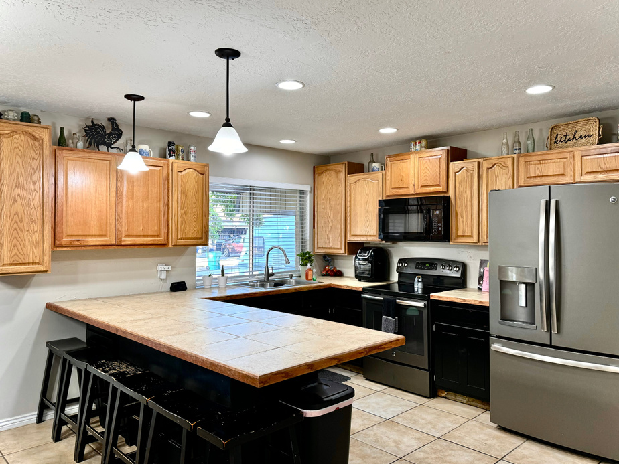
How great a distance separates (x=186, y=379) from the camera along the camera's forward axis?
2574mm

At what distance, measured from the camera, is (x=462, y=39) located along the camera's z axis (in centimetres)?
217

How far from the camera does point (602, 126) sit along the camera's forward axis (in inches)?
138

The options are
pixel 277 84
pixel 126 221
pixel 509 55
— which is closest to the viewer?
pixel 509 55

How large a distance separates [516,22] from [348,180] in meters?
3.27

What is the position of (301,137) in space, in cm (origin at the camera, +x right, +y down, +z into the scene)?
(-7, -94, 459)

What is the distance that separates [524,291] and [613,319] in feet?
1.78

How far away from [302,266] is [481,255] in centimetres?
194

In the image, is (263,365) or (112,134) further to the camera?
(112,134)

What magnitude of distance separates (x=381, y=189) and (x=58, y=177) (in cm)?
297

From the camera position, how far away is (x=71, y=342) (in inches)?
140

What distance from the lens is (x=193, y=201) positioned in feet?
13.6

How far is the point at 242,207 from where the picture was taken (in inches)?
197

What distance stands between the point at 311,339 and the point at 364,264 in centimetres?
275

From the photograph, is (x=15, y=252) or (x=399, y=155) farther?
(x=399, y=155)

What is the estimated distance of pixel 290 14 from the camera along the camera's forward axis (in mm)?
1949

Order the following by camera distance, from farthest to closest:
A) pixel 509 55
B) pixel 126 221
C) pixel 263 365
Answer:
pixel 126 221
pixel 509 55
pixel 263 365

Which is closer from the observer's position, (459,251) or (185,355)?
(185,355)

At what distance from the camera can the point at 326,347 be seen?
2.17m

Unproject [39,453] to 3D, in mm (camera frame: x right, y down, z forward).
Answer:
(-1748, 1438, 3062)

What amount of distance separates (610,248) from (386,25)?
1.98 m

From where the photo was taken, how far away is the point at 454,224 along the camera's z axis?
425cm

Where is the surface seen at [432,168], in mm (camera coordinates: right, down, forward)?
(1170, -605, 4354)
